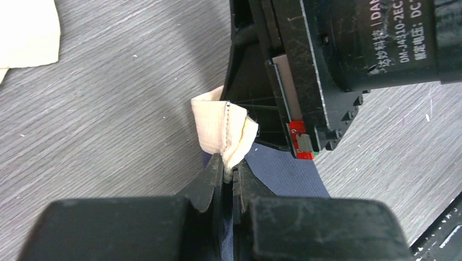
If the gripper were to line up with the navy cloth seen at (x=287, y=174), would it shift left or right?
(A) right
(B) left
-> (A) right
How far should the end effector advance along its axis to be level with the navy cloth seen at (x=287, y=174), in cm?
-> 2.0 cm
